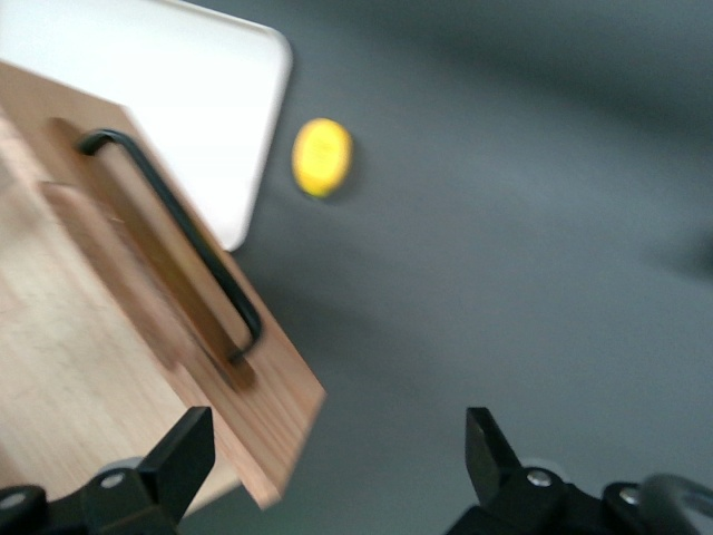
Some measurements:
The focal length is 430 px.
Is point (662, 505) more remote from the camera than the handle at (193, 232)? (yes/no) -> no
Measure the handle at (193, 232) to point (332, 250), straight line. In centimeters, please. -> 32.3 centimeters
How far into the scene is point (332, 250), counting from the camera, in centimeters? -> 52.3 centimeters
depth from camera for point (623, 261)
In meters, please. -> 0.490 meters
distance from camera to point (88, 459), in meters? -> 0.311 meters
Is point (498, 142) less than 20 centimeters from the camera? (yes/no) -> no
